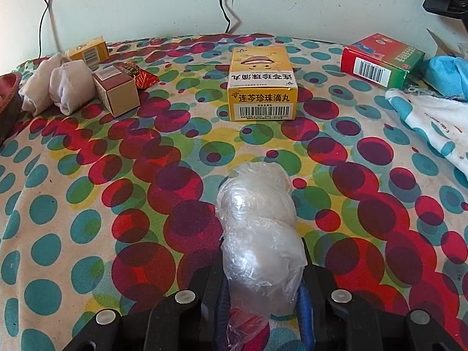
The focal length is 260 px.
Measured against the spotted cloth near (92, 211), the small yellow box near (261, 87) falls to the right in the image.
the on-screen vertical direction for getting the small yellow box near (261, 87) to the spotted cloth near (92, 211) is down
